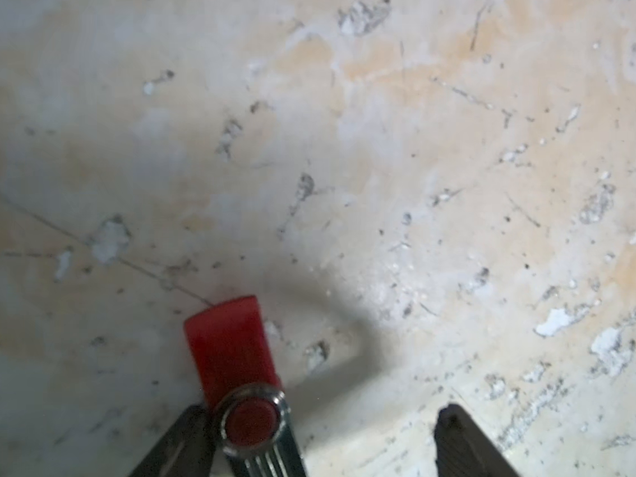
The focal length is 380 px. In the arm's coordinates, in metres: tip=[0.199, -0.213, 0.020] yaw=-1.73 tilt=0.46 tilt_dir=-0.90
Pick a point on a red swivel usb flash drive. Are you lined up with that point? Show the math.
Red swivel usb flash drive: at (240, 383)
Where the gripper would land: (322, 396)
Error right in the picture ≈ -0.022 m
Error up in the picture ≈ 0.012 m
Picture right, in the arm's axes = (cos(yaw), sin(yaw)) = (cos(-1.73), sin(-1.73)) = (-0.159, -0.987)
Picture up, in the arm's axes = (-sin(yaw), cos(yaw)) = (0.987, -0.159)
Move = error right * picture right + error up * picture up = -0.022 * (-0.159, -0.987) + 0.012 * (0.987, -0.159) = (0.015, 0.020) m
Target = tip + move = (0.199, -0.213) + (0.015, 0.020) = (0.214, -0.193) m
Length of the move = sqrt(0.015^2 + 0.020^2) = 0.025 m
Lined up (within 0.02 m)? 0.025 >= 0.02, so no
